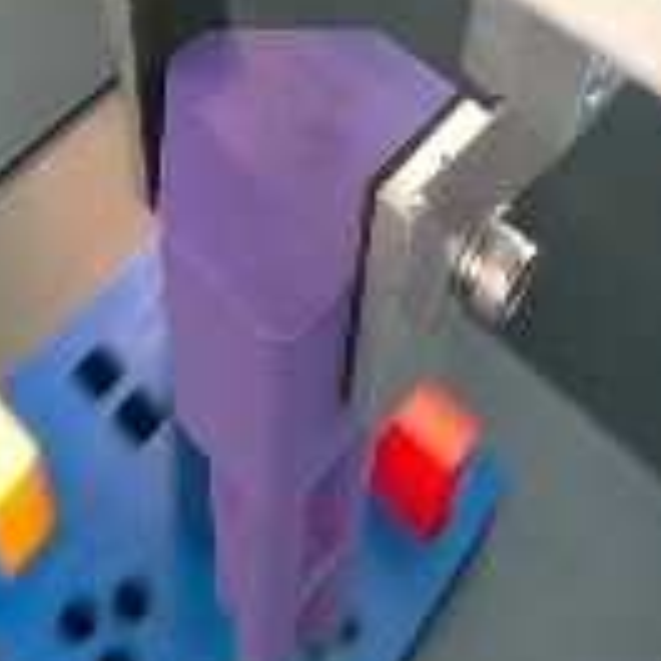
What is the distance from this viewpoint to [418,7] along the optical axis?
1.581 ft

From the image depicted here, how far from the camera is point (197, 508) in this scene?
361 mm

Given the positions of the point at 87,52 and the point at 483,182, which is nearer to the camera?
the point at 483,182

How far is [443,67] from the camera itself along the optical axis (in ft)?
1.589

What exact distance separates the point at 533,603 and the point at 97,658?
9.38 inches

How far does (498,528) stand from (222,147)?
364mm

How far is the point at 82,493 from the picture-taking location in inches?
15.16

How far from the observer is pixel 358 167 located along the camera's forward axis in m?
0.127

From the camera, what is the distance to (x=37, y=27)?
1.859 feet

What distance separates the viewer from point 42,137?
0.570m

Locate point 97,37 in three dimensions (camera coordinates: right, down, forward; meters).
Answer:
(-0.179, -0.169, 0.597)

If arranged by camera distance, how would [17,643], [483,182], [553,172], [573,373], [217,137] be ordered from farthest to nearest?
[573,373] > [553,172] > [17,643] > [217,137] > [483,182]

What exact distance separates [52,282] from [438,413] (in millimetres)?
279

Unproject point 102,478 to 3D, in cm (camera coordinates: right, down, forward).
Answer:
(-11.7, 5.7, 39.0)

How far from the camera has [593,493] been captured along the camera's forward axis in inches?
18.80

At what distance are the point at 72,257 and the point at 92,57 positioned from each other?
139 millimetres

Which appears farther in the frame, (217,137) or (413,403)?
(413,403)

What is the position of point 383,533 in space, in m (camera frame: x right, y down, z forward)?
(0.026, 0.077, 0.394)

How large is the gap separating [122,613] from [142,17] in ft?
0.935

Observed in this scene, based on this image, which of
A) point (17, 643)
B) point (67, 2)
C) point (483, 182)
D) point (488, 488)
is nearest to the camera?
point (483, 182)

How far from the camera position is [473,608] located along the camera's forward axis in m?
0.434

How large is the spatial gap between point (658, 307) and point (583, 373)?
56 mm

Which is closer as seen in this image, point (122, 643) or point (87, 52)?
point (122, 643)
